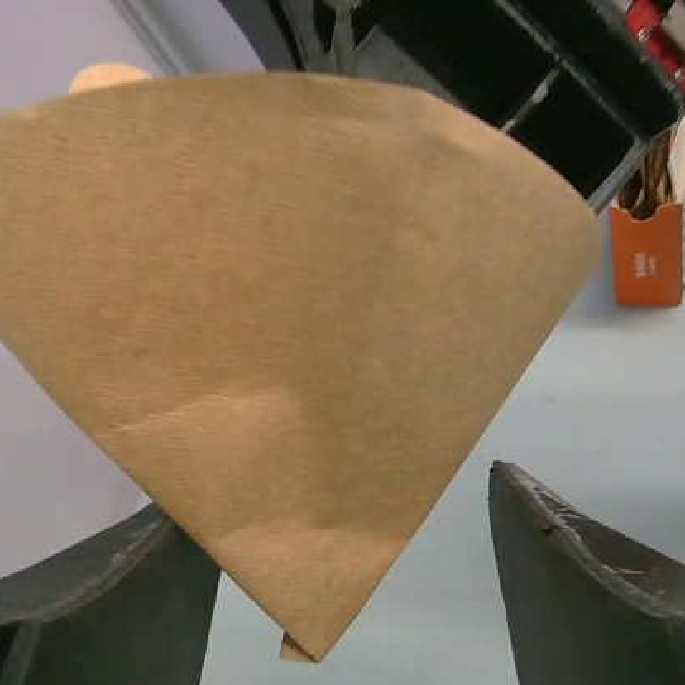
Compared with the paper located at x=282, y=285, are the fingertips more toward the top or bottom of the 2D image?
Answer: bottom
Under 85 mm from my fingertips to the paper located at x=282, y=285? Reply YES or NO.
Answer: YES
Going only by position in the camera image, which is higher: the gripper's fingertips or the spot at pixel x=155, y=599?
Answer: the gripper's fingertips
